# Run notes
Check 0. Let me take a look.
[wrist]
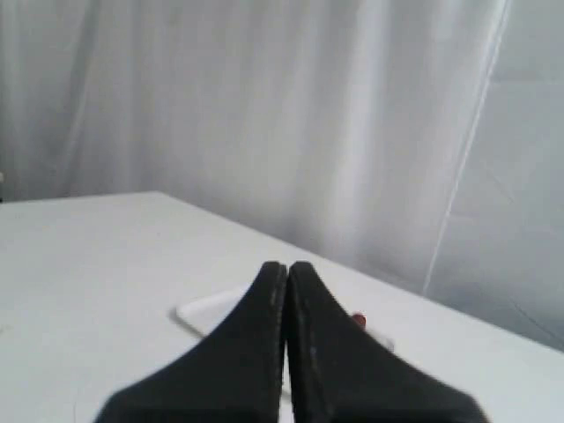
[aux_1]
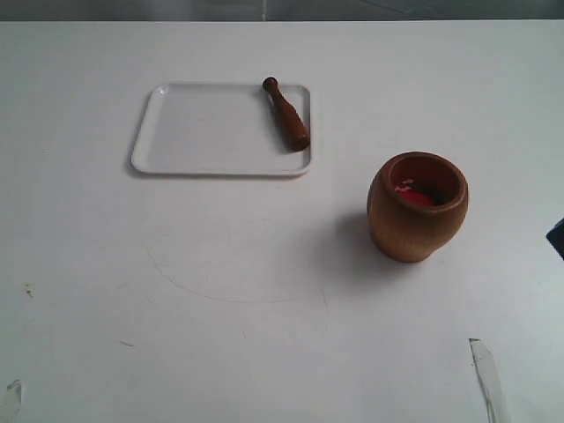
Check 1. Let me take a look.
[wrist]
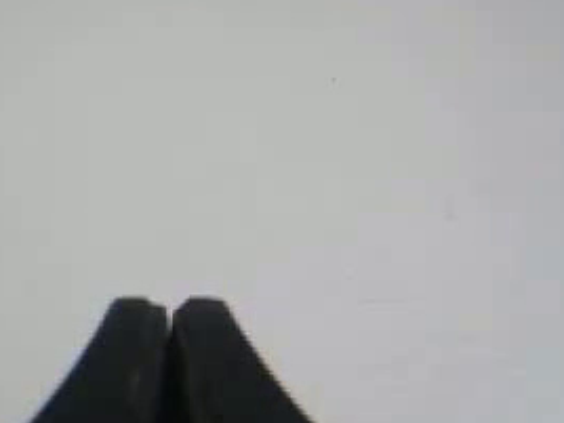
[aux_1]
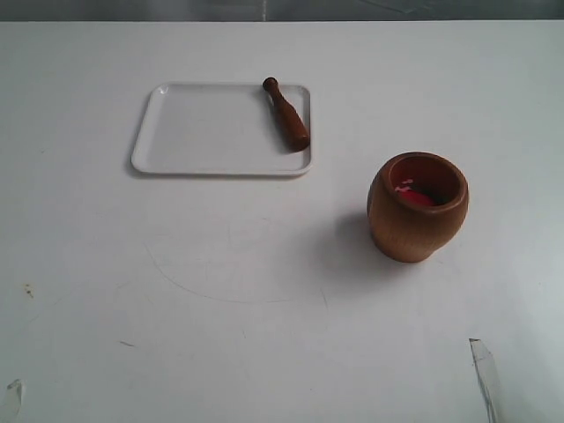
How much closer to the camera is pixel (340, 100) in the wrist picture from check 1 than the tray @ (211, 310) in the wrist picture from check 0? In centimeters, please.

13.0

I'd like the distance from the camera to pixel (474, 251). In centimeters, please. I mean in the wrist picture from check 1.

40.9

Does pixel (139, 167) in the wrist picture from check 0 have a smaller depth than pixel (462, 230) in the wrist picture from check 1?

Nope.

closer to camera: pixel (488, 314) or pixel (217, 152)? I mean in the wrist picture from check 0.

pixel (488, 314)

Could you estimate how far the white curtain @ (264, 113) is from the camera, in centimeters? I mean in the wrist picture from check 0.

99.0

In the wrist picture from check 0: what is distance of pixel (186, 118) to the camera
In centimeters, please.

114.4

